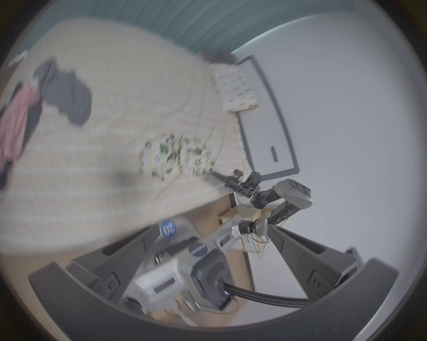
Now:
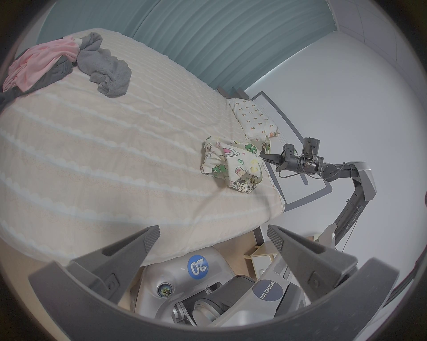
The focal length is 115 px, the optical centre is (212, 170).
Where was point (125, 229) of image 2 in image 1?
[115, 216]
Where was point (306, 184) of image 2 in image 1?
[276, 161]
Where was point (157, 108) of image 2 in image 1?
[119, 118]
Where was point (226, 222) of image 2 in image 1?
[179, 201]
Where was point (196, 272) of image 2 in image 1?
[167, 233]
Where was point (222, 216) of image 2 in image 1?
[176, 198]
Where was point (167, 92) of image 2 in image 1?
[128, 90]
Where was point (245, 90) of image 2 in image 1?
[232, 52]
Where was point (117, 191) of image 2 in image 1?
[106, 198]
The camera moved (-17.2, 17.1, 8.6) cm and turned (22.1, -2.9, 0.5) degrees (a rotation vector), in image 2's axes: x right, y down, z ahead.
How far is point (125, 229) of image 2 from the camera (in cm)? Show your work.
In image 1: (115, 216)
Lens distortion: too large to triangulate
Depth by eye ≈ 15.9 cm
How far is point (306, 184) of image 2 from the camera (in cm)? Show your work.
In image 1: (276, 161)
Lens distortion: too large to triangulate
Depth by eye ≈ 84.8 cm
